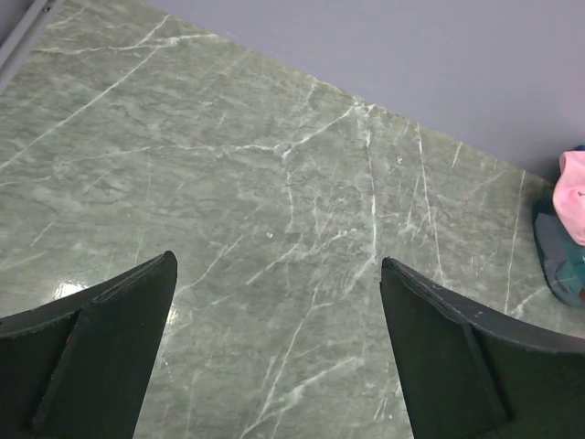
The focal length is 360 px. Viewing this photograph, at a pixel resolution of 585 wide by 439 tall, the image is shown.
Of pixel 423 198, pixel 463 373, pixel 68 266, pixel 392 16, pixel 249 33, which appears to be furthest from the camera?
pixel 423 198

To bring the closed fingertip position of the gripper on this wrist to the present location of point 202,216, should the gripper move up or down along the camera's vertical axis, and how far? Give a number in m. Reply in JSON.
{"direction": "up", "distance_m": 0.024}

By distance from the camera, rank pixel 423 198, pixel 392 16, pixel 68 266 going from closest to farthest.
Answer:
pixel 68 266
pixel 392 16
pixel 423 198

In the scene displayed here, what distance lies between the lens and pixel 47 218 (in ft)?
1.173

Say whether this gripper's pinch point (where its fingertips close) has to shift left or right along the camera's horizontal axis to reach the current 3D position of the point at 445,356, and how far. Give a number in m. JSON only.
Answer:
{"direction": "right", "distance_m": 0.044}

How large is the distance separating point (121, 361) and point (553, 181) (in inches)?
31.76

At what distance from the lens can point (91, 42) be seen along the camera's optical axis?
437 millimetres

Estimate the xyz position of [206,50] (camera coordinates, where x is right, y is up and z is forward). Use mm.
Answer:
(-118, 238, 495)

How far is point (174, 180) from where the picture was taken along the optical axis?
0.417 meters

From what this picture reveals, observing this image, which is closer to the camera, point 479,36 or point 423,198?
point 479,36

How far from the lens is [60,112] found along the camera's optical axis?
396 millimetres

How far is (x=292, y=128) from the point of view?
503mm

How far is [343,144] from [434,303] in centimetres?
45.5

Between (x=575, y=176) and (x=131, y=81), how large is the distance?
0.634 meters

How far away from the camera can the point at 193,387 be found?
35.4 centimetres

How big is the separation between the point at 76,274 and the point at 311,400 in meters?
0.277

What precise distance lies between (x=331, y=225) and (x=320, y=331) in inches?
5.36

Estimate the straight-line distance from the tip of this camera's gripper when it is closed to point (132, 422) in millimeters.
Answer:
74

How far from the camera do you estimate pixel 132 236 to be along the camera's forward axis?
1.250 ft

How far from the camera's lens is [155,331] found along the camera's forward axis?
0.424 feet

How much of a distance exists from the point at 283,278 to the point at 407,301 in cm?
31.5

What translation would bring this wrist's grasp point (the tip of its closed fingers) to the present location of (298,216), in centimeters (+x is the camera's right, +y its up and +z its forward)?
(1.5, 2.5, 31.1)

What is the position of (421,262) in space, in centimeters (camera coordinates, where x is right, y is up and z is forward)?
(18.5, -5.7, 50.6)

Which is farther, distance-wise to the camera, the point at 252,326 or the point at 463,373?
the point at 252,326

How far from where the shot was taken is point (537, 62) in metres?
0.476

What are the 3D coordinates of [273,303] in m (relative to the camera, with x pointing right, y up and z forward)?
(-0.020, -0.093, 0.411)
